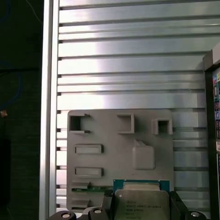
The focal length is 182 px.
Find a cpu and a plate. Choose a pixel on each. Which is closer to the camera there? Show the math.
Cpu: at (142, 208), depth: about 12.5 cm
Plate: at (117, 156), depth: about 37.0 cm
Compare the depths: 12.5 < 37.0
Answer: cpu
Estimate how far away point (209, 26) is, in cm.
38.0
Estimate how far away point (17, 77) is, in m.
1.290
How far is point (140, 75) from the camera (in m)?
0.386
